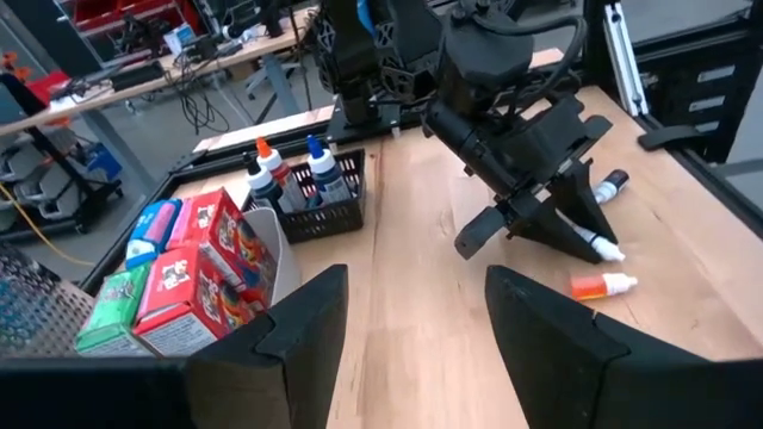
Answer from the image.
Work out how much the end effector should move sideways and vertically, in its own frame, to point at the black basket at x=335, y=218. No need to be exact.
Shift 7 centimetres to the left and 10 centimetres down.

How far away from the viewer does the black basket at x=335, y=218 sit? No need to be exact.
45 centimetres, roughly.

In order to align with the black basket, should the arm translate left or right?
From what I can see, left.

